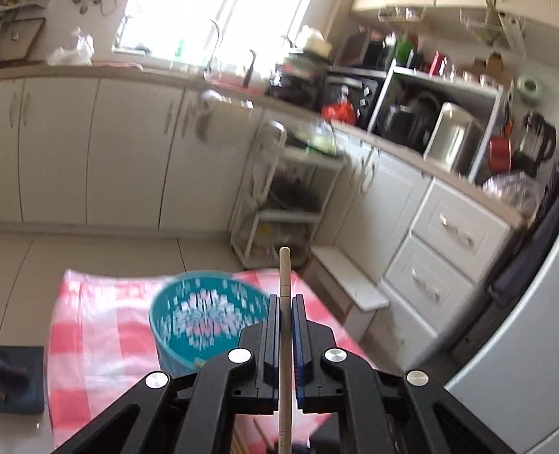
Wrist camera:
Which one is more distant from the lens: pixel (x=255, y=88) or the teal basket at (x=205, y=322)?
Pixel (x=255, y=88) is the more distant one.
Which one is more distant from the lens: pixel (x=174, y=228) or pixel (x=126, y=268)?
Pixel (x=174, y=228) is the more distant one.
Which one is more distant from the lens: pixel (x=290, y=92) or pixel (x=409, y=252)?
Pixel (x=290, y=92) is the more distant one.
